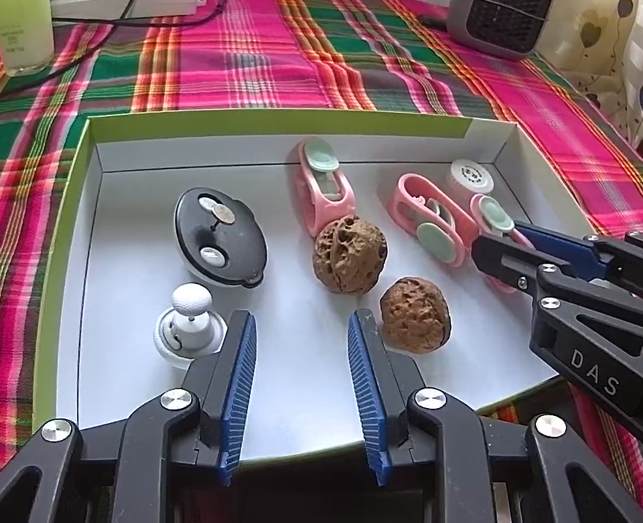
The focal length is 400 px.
Roughly how far is the spot at <134, 352> from the wrinkled brown walnut near <415, 315> in the actual scene?
Answer:
Approximately 103 mm.
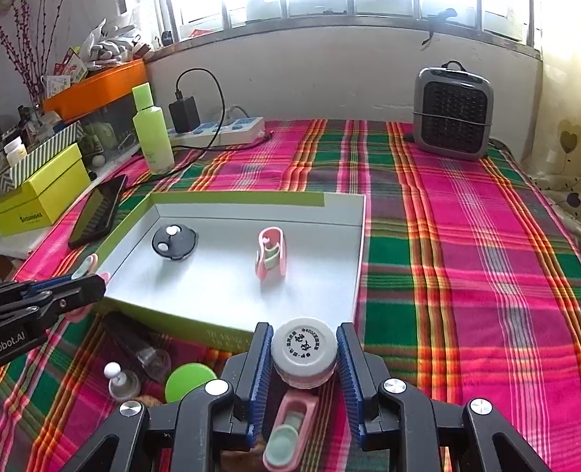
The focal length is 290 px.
Roughly how far is the small white round jar near <303, 352> from the small white knob near <116, 378> in the actual scene?
Answer:
Approximately 142 mm.
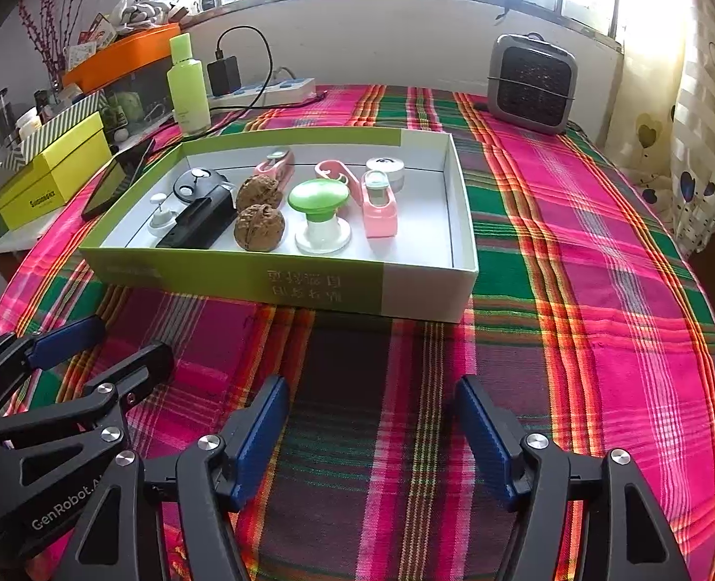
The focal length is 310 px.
Roughly how far is the shallow green-and-white box near <422, 292> from the green-capped white stopper near <320, 204> in the actual scene?
Answer:
Approximately 69 mm.
